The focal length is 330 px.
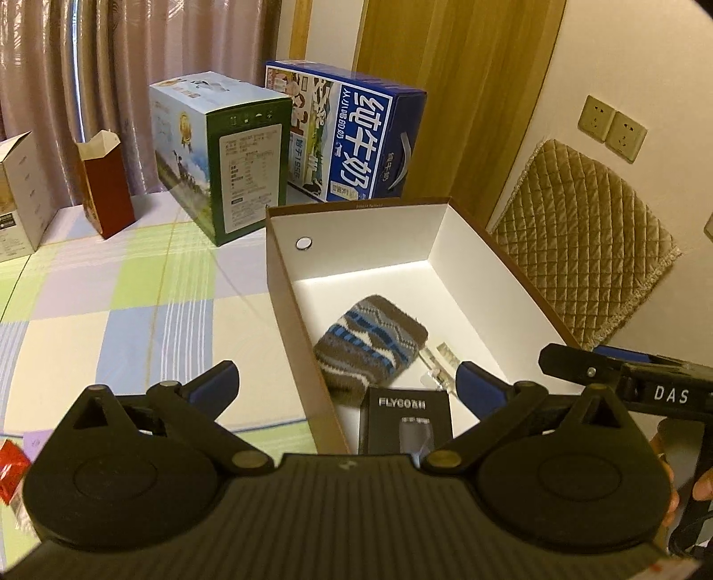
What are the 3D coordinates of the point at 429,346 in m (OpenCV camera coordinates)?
(0.090, 0.066, 0.361)

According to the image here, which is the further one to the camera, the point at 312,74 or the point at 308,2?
the point at 308,2

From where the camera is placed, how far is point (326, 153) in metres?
0.50

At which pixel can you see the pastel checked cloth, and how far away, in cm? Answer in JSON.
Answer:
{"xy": [134, 304], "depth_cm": 36.4}

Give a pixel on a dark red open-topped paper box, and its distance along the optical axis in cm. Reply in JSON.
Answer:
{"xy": [105, 188], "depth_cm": 38.3}

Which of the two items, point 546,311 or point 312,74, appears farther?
point 312,74

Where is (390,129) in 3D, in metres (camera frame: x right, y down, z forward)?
(0.056, -0.215, 0.418)

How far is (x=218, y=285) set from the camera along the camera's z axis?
411 mm

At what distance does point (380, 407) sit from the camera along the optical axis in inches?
11.06

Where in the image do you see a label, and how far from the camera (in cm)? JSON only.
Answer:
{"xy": [250, 179], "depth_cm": 42.5}

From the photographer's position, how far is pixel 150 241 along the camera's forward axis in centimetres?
44.6

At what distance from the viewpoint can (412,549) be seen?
0.04 meters

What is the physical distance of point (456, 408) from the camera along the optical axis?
0.34 m

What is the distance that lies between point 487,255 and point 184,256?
0.41 metres

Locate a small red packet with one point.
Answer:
(11, 469)

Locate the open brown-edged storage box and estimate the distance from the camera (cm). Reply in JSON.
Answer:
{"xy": [370, 250], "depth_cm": 44.0}

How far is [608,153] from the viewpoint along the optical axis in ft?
1.73

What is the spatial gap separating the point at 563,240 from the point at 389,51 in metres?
0.54

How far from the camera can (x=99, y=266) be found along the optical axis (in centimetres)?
39.2

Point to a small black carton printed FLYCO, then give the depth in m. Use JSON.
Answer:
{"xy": [407, 424], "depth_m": 0.273}

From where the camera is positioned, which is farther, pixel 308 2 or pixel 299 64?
pixel 308 2

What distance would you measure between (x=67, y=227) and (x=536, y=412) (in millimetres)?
676

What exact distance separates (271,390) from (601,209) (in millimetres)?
697
